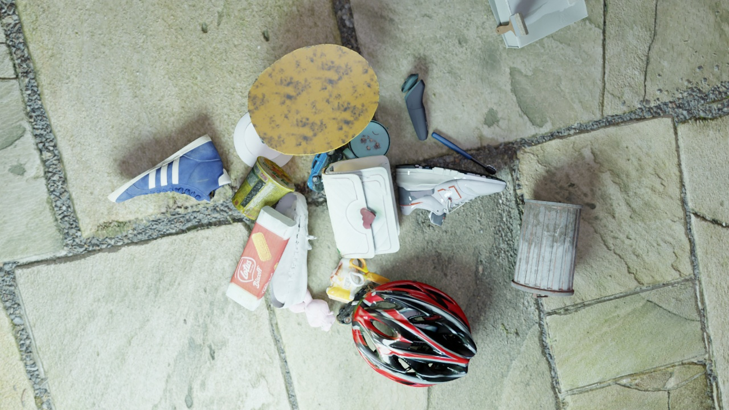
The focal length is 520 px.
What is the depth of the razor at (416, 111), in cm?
112.5
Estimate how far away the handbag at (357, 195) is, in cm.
108.1
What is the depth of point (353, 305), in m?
1.129
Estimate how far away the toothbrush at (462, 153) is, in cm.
115.5
